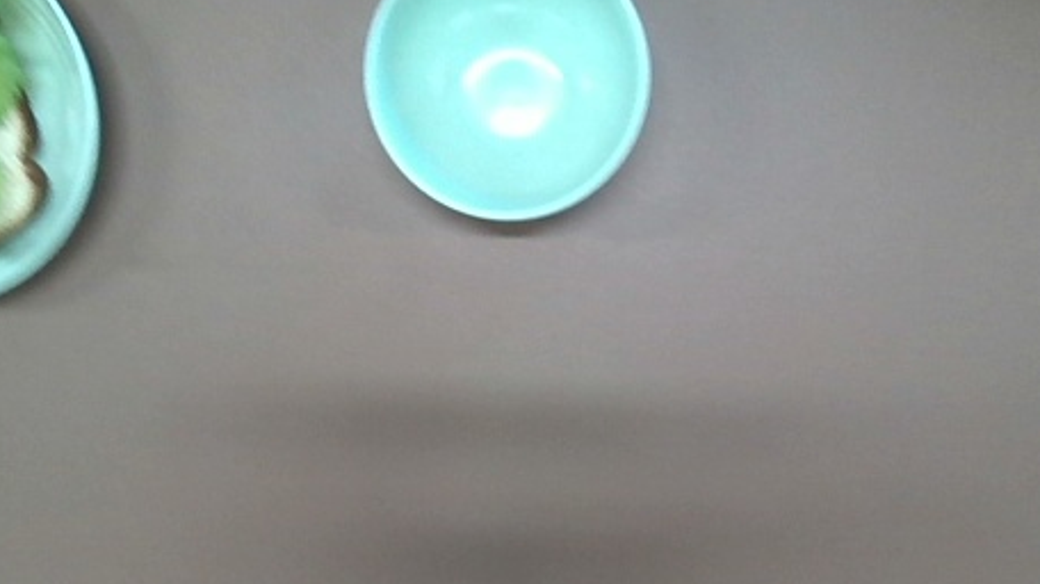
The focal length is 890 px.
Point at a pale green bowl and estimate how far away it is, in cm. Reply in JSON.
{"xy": [509, 71], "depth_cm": 46.1}
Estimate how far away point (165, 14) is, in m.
0.467
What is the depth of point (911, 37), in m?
0.472
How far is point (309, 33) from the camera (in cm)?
47.0
